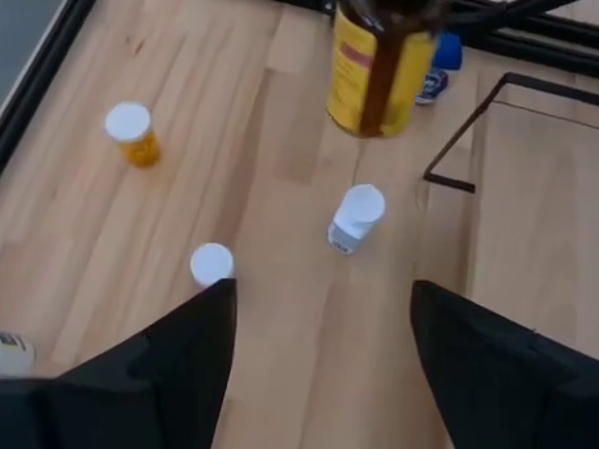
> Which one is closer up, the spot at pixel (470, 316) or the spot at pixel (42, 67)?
The spot at pixel (470, 316)
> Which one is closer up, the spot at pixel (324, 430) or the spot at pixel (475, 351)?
The spot at pixel (475, 351)
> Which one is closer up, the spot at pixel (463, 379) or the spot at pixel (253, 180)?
The spot at pixel (463, 379)
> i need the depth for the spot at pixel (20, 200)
About 45.9 cm
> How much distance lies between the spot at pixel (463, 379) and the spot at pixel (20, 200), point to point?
About 51.2 cm
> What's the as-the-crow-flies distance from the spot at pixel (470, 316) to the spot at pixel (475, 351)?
About 0.8 cm
